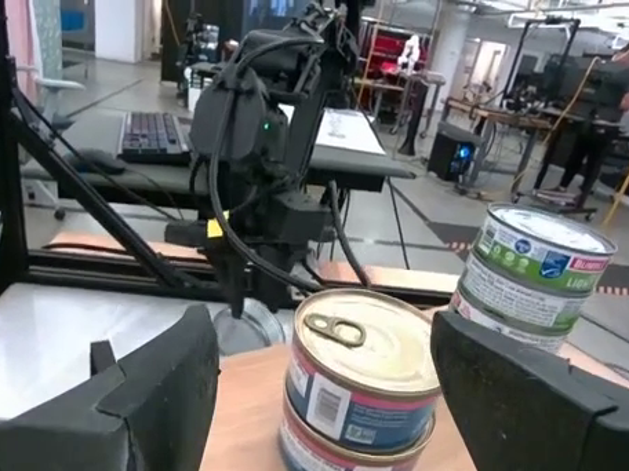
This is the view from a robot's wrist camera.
L/R offset from the fingertips to the green-labelled tin at (533, 245) - 15 cm right
in-plane offset from the tool axis to the blue-and-red-labelled tin at (363, 391) - 2 cm right, 7 cm down
the blue-and-red-labelled tin at (363, 391) forward distance from tips along the approach axis - 7 cm
